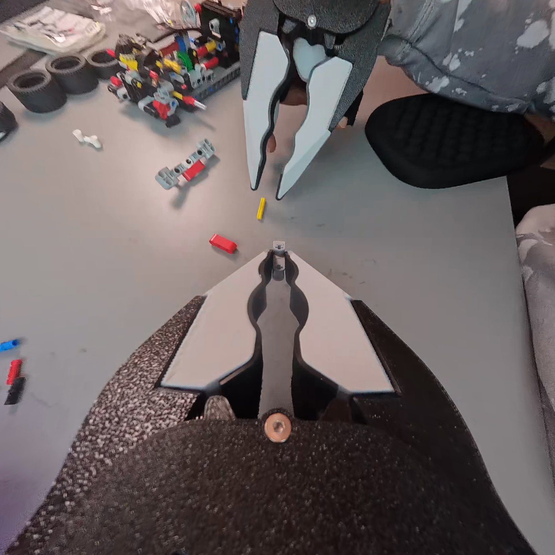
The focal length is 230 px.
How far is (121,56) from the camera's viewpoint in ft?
0.732

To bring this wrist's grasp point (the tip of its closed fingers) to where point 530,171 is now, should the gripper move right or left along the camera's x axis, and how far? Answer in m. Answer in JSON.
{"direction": "right", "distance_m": 0.352}

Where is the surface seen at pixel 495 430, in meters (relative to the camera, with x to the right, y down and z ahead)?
(0.145, 0.102, 0.154)

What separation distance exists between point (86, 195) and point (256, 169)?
16.3 centimetres

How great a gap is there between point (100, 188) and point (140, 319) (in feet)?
0.467

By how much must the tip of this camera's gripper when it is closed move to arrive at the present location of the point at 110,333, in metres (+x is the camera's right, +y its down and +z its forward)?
(-0.121, 0.055, 0.017)

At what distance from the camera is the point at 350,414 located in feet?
0.191

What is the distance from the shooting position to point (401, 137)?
0.240m

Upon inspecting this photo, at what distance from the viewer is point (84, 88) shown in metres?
0.274

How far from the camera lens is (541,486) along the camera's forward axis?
143 millimetres

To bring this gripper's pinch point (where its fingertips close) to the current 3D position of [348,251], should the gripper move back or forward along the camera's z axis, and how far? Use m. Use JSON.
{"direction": "forward", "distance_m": 0.053}

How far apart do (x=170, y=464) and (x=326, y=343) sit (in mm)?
51

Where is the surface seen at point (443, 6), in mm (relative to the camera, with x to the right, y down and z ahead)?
(133, -217, 187)

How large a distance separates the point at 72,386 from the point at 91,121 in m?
0.277

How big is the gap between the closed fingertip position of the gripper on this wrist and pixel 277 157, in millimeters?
149

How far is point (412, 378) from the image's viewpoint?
66 mm

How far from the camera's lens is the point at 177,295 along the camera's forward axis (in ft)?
0.602

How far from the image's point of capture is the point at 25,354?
0.161 meters

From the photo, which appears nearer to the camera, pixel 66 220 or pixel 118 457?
pixel 118 457

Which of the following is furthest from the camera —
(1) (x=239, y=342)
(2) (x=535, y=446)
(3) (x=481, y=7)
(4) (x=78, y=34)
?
(4) (x=78, y=34)

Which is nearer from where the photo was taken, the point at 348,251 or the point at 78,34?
the point at 348,251

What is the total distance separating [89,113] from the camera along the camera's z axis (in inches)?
10.40

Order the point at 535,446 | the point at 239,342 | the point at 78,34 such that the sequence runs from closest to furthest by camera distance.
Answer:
the point at 239,342 < the point at 535,446 < the point at 78,34

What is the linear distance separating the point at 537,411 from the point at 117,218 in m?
0.357

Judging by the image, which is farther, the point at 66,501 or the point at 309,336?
the point at 309,336

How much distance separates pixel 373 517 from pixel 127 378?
0.065m

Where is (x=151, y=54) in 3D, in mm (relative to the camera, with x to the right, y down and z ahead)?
(-121, -214, 223)
